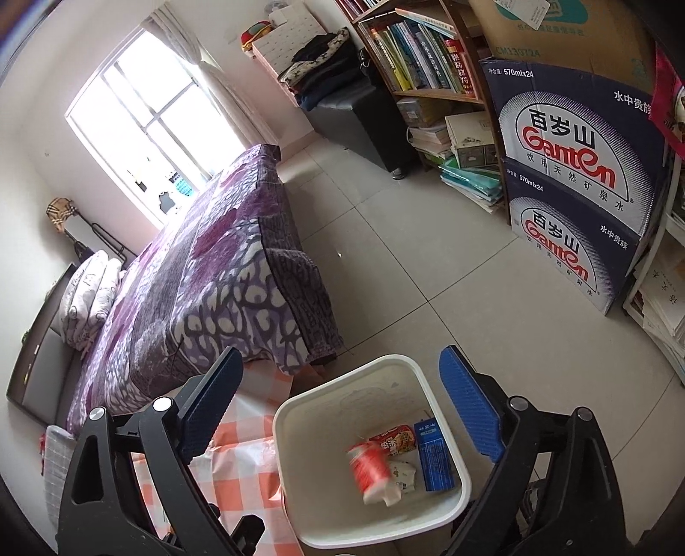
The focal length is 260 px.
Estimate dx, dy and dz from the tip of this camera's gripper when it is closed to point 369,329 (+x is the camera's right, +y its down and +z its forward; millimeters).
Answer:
(68, 94, 544)

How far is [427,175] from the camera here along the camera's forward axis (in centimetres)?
96.2

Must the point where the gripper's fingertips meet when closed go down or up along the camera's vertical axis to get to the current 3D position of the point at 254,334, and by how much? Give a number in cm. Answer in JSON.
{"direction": "down", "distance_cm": 6.1}

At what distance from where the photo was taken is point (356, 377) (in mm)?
325

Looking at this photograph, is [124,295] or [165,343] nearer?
[165,343]

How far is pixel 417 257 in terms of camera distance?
0.742 m

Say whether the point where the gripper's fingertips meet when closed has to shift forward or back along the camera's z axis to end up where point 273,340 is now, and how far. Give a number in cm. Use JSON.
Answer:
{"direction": "forward", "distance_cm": 32.1}

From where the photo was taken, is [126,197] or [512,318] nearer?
[512,318]

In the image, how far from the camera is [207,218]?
0.829m

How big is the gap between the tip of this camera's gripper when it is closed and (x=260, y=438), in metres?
0.320

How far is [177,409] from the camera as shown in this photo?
0.065 meters

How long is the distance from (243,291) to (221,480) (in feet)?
1.101

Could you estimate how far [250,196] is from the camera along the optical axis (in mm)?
709

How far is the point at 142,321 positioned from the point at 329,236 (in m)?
0.747

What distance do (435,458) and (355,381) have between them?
0.235m

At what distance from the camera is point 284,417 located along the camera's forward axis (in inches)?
13.19

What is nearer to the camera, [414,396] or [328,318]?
[414,396]

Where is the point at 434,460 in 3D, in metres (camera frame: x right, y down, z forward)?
(0.161, 0.318, 0.363)

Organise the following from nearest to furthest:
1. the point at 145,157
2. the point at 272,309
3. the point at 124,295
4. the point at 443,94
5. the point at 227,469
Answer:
the point at 227,469 < the point at 272,309 < the point at 443,94 < the point at 124,295 < the point at 145,157

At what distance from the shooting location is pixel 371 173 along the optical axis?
1.192 meters

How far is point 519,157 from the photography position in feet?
1.371

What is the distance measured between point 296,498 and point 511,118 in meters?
0.716

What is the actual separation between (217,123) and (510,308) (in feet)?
8.140

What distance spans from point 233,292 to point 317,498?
1.227 feet

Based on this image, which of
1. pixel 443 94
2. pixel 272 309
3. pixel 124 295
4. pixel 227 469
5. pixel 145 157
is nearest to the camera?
pixel 227 469

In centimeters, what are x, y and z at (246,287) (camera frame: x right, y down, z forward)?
(-17.2, 1.5, 45.2)

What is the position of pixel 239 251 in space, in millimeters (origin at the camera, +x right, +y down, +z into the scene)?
(-209, -56, 508)
